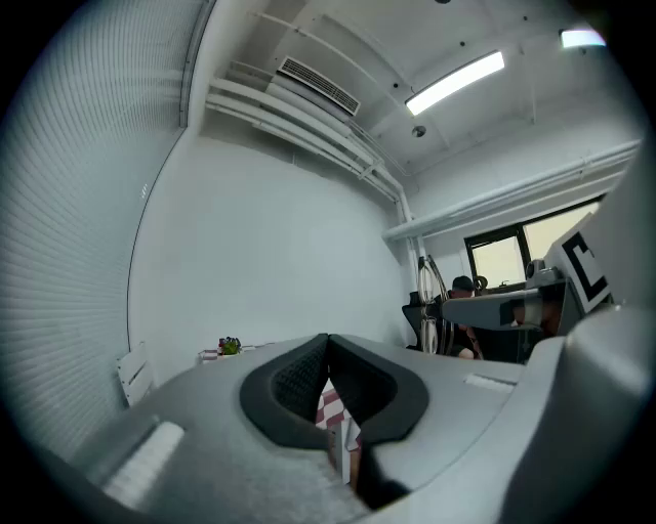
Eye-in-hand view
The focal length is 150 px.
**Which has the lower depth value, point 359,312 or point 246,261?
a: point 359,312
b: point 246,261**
b

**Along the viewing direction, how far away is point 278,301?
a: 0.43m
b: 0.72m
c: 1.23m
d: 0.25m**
c

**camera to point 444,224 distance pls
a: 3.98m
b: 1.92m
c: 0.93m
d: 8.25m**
b

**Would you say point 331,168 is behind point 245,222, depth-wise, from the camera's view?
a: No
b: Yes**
b

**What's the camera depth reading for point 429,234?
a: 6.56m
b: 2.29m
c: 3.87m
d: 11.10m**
b

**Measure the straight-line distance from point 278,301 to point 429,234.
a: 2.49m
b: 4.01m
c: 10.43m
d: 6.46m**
a

